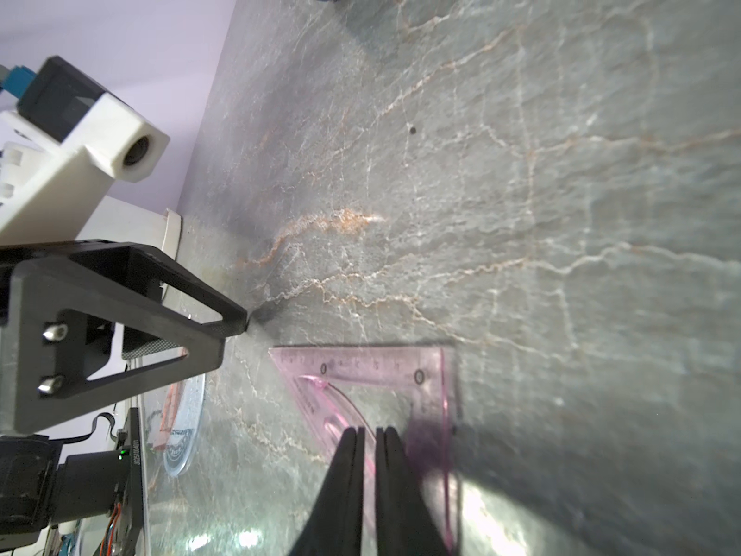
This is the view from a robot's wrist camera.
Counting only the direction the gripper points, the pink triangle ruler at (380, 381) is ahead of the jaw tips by 20 mm.
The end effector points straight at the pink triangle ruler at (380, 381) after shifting 5 mm to the right and 5 mm up.
